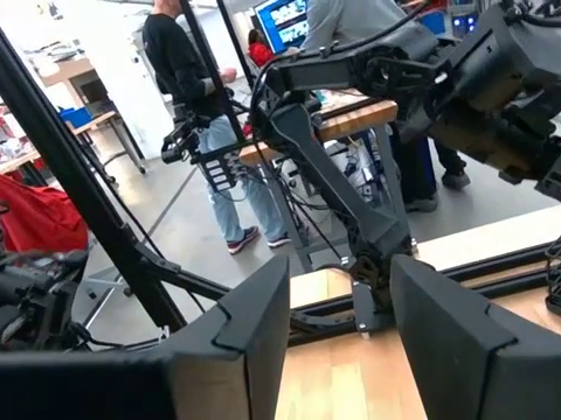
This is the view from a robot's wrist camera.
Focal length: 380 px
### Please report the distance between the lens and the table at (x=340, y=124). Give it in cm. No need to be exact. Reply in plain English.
Relative to the camera, the table at (x=340, y=124) sits at a depth of 171 cm.

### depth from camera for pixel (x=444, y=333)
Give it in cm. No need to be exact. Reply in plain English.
From the lens, pixel (x=444, y=333) is about 7 cm away.

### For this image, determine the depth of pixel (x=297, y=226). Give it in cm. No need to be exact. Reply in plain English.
Looking through the camera, pixel (x=297, y=226) is about 202 cm away.

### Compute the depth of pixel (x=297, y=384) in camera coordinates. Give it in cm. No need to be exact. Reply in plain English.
From the viewpoint of this photo, pixel (x=297, y=384) is 58 cm away.

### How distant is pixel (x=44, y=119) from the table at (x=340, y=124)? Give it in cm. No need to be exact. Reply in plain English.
The segment joining the table at (x=340, y=124) and pixel (x=44, y=119) has a length of 136 cm.

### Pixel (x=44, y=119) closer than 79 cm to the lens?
Yes.

